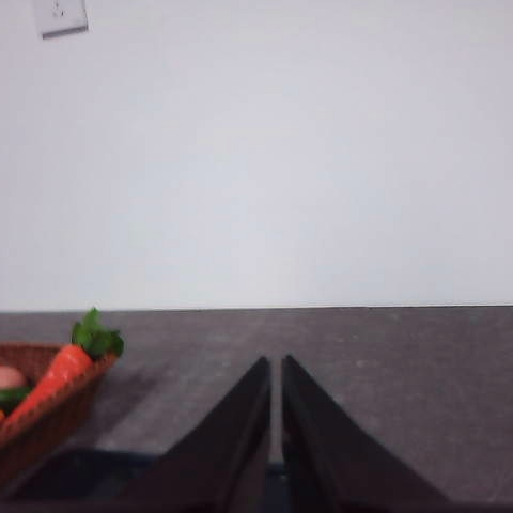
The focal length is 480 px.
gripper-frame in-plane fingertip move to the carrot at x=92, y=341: 19.0 cm left, then 19.6 cm down
